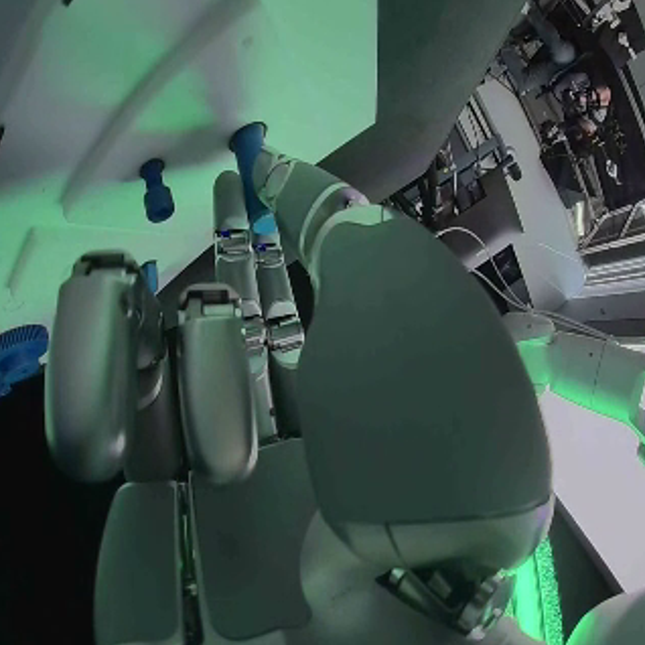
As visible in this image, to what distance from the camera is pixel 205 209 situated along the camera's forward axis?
0.573 ft

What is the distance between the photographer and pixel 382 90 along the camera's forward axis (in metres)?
0.170

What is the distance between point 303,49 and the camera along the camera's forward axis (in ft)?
0.320

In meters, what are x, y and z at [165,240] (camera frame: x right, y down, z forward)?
(-0.113, -0.044, 0.172)

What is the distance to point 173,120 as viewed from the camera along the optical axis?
0.088 metres

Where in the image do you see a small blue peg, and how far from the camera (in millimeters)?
(248, 165), 122 millimeters

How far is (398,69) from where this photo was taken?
15.4cm

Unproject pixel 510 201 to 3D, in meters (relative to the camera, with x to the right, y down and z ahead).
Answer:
(1.018, -0.492, 1.201)

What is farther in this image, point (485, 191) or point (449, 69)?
point (485, 191)

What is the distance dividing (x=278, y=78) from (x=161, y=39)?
0.060 m

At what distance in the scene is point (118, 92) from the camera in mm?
63

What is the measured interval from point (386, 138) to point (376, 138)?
23mm

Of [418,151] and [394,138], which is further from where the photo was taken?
[418,151]

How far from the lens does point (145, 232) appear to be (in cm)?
14.5

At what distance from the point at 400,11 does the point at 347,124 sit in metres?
0.091

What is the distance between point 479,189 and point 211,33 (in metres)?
1.578

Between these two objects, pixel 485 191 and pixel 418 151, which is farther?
pixel 485 191

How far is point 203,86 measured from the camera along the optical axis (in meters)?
0.082
